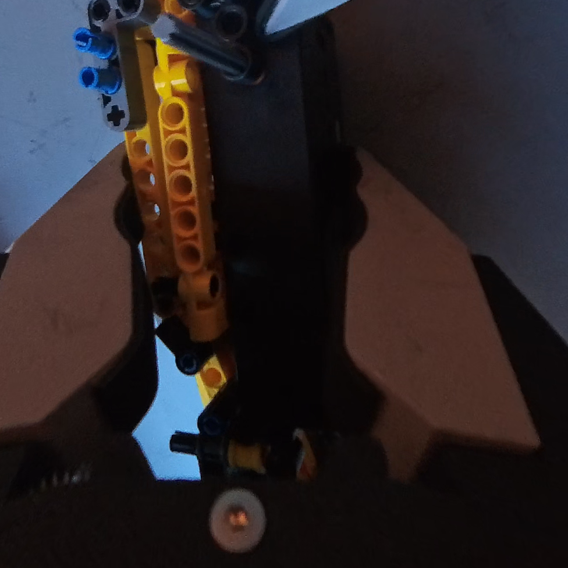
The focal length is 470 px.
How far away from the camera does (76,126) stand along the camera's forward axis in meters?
0.178

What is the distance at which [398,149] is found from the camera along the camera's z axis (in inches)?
6.27

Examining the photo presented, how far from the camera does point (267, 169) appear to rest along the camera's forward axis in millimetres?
108

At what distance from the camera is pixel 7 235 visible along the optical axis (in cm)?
20.3

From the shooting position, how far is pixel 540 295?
0.554ft

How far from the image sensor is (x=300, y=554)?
0.054 metres

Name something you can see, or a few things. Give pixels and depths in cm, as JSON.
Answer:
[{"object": "toy beam assembly", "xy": [180, 178], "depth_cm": 10.5}]

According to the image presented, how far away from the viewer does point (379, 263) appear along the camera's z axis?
9.2cm

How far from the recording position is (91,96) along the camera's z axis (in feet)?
0.563
